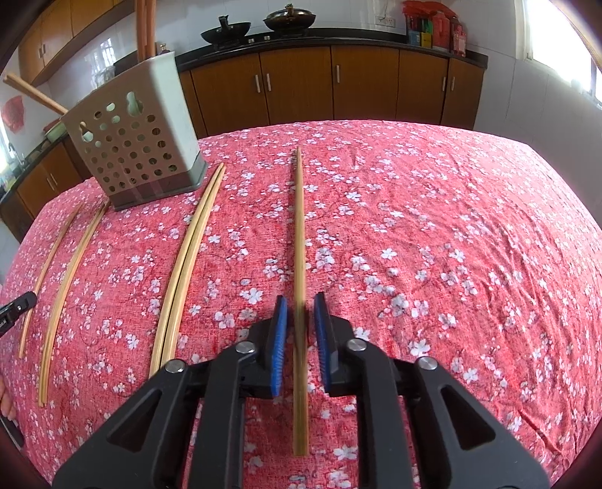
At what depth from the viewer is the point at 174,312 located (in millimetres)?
127

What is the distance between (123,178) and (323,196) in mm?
212

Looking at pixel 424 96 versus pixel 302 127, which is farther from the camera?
pixel 424 96

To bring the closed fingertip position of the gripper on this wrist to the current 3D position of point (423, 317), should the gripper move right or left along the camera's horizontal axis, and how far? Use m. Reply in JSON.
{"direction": "right", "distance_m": 0.070}

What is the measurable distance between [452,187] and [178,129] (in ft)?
0.889

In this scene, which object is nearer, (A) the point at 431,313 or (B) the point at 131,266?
(A) the point at 431,313

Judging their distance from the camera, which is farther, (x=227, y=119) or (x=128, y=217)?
(x=227, y=119)

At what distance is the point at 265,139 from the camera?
277mm

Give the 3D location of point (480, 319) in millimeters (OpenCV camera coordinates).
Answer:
(114, 47, 108)

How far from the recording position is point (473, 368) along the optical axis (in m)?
0.090

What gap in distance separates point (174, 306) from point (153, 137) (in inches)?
5.94

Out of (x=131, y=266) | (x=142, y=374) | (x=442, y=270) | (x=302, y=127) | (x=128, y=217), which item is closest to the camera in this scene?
(x=142, y=374)

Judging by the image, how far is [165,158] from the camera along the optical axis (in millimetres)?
186

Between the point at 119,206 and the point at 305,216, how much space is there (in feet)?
0.741

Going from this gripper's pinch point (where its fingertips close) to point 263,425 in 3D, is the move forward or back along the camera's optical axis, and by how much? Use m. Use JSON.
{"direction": "back", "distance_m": 0.042}

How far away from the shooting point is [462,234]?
153 millimetres

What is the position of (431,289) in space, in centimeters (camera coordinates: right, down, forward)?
(8.2, 2.8, 12.7)

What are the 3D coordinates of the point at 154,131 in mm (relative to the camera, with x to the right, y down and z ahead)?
(-130, -102, 160)

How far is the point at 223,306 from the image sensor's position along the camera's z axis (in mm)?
132

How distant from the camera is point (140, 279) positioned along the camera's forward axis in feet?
0.489

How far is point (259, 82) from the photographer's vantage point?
101.1 centimetres

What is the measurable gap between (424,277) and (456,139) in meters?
0.281

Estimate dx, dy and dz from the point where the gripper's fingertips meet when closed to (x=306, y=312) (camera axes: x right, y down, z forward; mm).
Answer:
(2, 0, -6)

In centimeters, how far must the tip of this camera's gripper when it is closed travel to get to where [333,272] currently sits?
3.1

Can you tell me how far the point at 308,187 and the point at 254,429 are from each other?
18.5 centimetres

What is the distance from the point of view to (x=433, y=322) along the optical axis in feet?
0.372

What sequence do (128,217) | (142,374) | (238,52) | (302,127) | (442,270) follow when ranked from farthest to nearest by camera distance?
(238,52)
(302,127)
(128,217)
(442,270)
(142,374)
